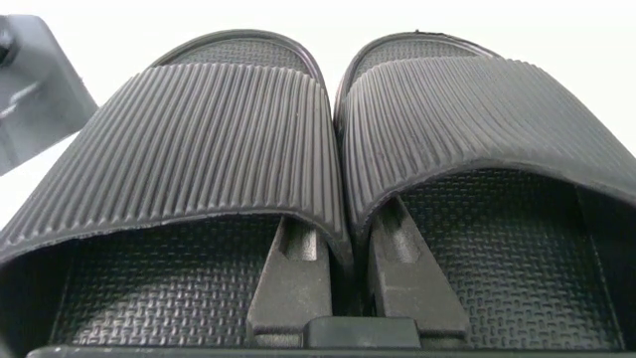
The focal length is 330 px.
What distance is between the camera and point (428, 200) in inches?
4.11

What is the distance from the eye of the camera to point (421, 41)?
0.153 meters

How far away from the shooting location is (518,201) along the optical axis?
0.107m

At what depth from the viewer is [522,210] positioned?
4.14 inches

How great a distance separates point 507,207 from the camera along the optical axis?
10.7cm

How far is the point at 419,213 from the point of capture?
0.104 metres

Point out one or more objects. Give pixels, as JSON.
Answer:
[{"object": "black slippers", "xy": [238, 129]}]
